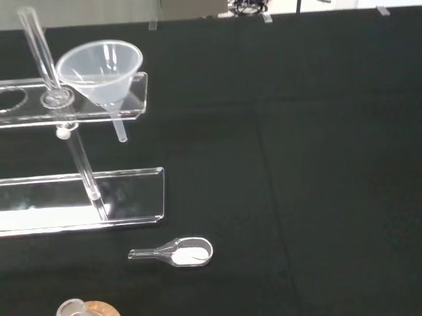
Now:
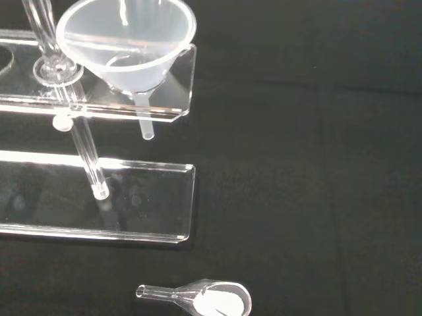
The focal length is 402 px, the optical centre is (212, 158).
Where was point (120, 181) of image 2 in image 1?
[108, 186]
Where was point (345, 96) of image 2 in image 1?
[274, 105]
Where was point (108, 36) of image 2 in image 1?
[87, 72]
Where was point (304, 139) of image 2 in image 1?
[245, 139]
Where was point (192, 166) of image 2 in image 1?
[161, 168]
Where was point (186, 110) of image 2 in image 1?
[143, 109]
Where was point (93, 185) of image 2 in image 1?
[87, 189]
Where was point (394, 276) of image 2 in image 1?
[317, 221]
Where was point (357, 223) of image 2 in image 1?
[288, 190]
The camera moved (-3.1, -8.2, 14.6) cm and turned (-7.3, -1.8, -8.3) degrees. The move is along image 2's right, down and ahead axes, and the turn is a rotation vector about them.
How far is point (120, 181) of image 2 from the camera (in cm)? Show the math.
Match in image 1: (108, 186)
Lens distortion: small
Without the rotation = (108, 186) rotated by (7.3, 1.8, 8.3) degrees = (122, 121)
Shift in y = 121 - 181 = -60 px
Pixels from centre = 121 - 158 = -37 px
Depth = (focal length * move down - pixels from centre * move ahead) / shift = (402 * (-8.2) - (-37) * 14.6) / (-60) = (-3296.4 - (-540.2)) / (-60) = -2756.2 / (-60) = 45.9 cm
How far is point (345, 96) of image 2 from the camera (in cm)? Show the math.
Match in image 1: (274, 105)
Lens distortion: small
Without the rotation = (274, 105) rotated by (7.3, 1.8, 8.3) degrees = (300, 62)
Shift in x = 300 - 345 = -45 px
Pixels from centre = 300 - 212 = 88 px
Depth = (focal length * move right - pixels from centre * move ahead) / shift = (402 * (-3.1) - 88 * 14.6) / (-45) = (-1246.2 - 1284.8) / (-45) = -2531 / (-45) = 56.2 cm
